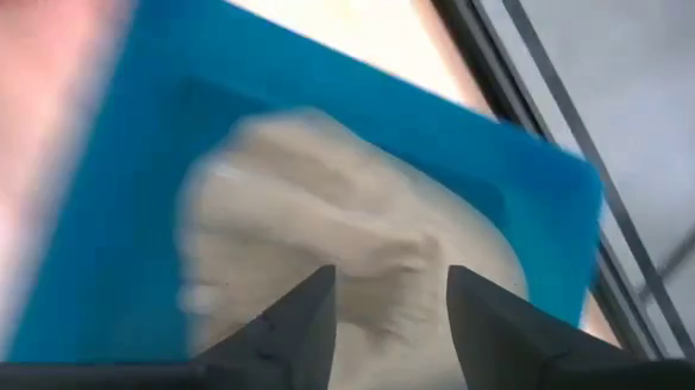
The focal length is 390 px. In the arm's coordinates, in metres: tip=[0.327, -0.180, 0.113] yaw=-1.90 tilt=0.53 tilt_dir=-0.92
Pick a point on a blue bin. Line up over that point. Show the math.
Blue bin: pixel (112, 321)
Where the gripper would land: (313, 262)
Offset right in the picture ≈ -0.101 m
Offset up in the picture ≈ -0.029 m
Picture right, in the arm's axes = (cos(yaw), sin(yaw)) = (cos(-1.90), sin(-1.90)) = (-0.323, -0.946)
Picture up, in the arm's axes = (-sin(yaw), cos(yaw)) = (0.946, -0.323)
Move = offset right × picture right + offset up × picture up = -0.101 × (-0.323, -0.946) + (-0.029) × (0.946, -0.323) = (0.005, 0.105) m
Goal = tip + move = (0.327, -0.180) + (0.005, 0.105) = (0.332, -0.075) m
Length of the move = √(0.005² + 0.105²) = 0.105 m
Lined up before the move (within 0.02 m)? 0.105 ≥ 0.02, so no
